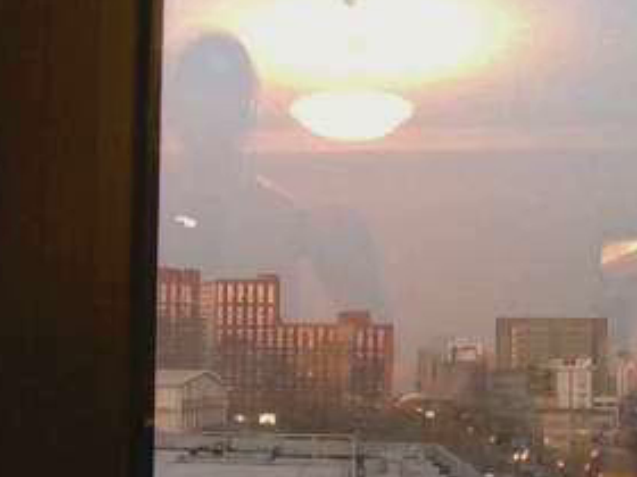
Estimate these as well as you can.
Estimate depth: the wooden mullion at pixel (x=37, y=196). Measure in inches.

19.9 inches or so.

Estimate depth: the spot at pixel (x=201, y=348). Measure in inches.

21.8 inches or so.

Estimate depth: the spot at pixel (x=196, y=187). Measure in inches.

22.1 inches or so.

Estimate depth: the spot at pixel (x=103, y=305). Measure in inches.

19.7 inches or so.

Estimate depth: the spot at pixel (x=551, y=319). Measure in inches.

22.4 inches or so.

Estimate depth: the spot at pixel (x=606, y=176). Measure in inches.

22.7 inches or so.

